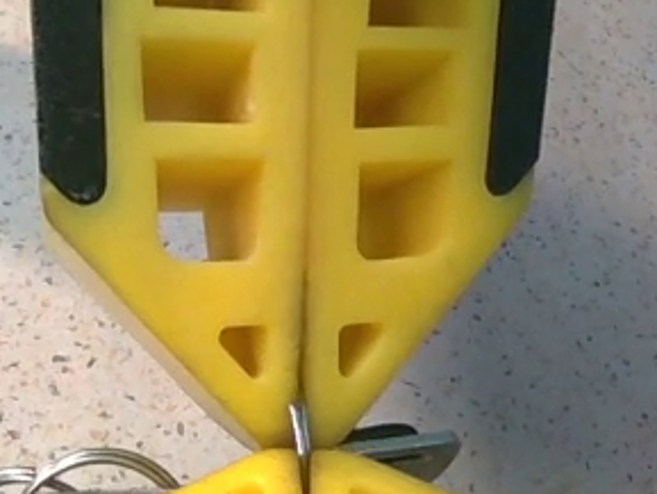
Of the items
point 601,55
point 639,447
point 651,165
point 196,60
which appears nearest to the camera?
point 196,60

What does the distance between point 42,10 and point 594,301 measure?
31.5 cm

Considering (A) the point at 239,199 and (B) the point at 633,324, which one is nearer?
(A) the point at 239,199

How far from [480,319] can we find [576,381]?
0.134 feet

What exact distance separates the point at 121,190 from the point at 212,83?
0.59 inches

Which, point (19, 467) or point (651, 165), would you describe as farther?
point (651, 165)

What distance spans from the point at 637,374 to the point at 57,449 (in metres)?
0.21

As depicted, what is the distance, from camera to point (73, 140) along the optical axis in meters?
0.08

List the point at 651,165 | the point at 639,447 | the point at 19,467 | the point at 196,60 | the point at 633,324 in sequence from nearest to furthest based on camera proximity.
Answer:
1. the point at 196,60
2. the point at 19,467
3. the point at 639,447
4. the point at 633,324
5. the point at 651,165

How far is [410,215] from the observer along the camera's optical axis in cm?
10.0

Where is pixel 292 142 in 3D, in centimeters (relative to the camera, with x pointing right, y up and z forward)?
(-0.4, 1.0, 8.7)

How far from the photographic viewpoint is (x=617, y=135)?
0.42 m

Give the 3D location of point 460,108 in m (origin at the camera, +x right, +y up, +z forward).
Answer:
(0.014, 0.015, 0.093)

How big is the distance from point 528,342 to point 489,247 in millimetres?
254

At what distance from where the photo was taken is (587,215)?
389 mm

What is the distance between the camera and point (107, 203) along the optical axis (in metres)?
0.08

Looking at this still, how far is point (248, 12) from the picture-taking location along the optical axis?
0.274ft

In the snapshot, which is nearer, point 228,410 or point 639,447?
point 228,410

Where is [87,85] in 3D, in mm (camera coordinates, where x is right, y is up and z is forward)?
(-22, 15, 80)

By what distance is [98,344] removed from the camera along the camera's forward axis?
307 millimetres

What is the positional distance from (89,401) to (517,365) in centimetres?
15.3

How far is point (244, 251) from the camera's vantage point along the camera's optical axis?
0.298 ft

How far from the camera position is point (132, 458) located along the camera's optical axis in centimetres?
27.0
